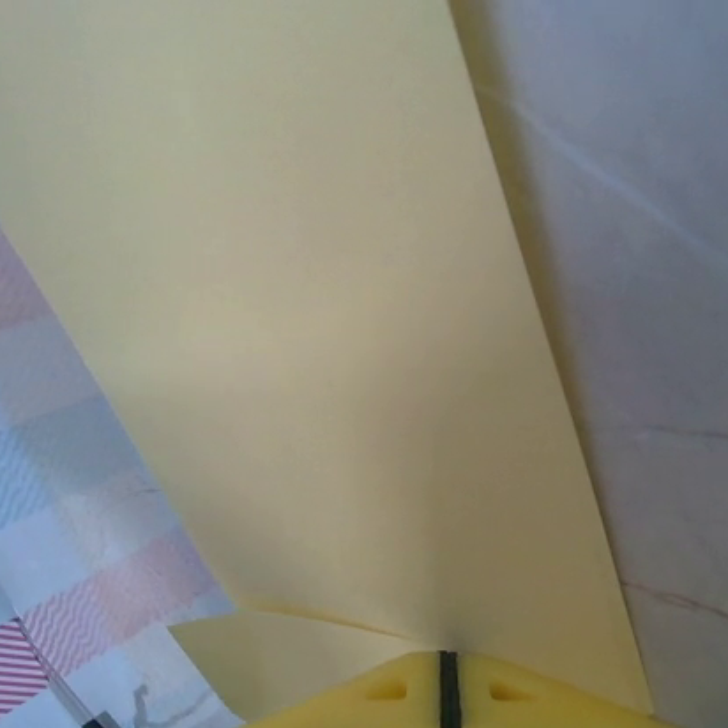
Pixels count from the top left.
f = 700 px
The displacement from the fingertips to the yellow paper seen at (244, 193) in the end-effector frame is 0.024 meters to the left, 0.061 meters up and 0.015 meters forward.
